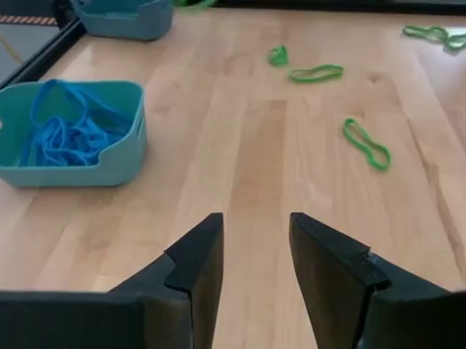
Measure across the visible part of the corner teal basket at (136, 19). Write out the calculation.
True size ≈ 14.6 cm
Edges: (81, 20), (172, 20)
Size in pixels = 172 − 81 = 91 px
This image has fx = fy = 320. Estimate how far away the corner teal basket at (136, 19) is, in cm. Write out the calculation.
Depth = focal length × true size ÷ size in pixels = 320 × 14.6 ÷ 91 = 51.3 cm
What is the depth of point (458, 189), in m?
0.29
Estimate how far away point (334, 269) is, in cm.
7.3
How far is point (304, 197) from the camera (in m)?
0.29
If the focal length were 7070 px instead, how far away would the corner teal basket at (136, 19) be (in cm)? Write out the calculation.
Depth = focal length × true size ÷ size in pixels = 7070 × 14.6 ÷ 91 = 1134.3 cm
